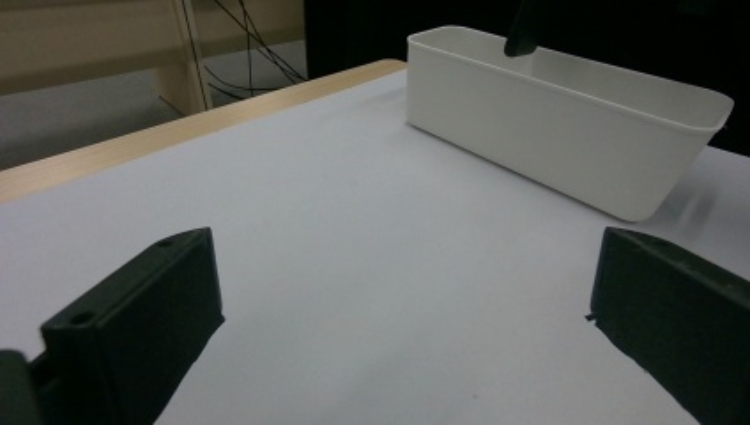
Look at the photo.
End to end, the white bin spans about 26 cm.
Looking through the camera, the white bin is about 31 cm away.
